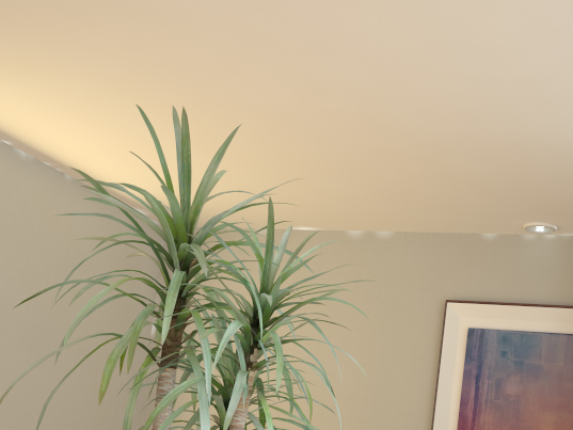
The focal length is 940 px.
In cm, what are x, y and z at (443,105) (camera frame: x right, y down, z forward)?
(78, -53, 479)

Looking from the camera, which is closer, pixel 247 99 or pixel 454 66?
pixel 454 66

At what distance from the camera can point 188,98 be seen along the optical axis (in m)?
5.20

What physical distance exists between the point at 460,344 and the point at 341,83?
2.79 m

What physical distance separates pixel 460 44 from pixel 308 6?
66 centimetres

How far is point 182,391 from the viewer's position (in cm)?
210

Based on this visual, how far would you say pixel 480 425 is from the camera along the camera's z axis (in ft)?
21.5

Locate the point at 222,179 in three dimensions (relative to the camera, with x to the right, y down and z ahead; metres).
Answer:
(-0.43, -0.23, 6.58)

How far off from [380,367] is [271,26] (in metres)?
3.48

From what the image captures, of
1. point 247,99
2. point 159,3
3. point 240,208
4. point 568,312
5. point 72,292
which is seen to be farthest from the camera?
point 72,292

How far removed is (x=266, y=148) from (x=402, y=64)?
1.57 meters

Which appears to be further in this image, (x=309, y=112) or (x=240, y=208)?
(x=309, y=112)

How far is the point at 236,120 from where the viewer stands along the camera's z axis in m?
5.41

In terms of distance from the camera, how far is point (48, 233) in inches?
267

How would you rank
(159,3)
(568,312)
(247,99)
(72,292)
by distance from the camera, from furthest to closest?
1. (72,292)
2. (568,312)
3. (247,99)
4. (159,3)

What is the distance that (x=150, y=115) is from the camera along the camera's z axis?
554 centimetres

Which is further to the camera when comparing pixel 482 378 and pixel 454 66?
pixel 482 378

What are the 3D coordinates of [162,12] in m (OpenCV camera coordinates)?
(-0.52, -0.85, 4.26)

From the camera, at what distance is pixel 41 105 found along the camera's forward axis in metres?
5.63

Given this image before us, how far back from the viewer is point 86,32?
4.58 metres

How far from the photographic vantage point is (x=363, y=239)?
738cm

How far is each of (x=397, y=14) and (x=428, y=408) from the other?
3.62 metres

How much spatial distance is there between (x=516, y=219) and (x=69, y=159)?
3075 mm
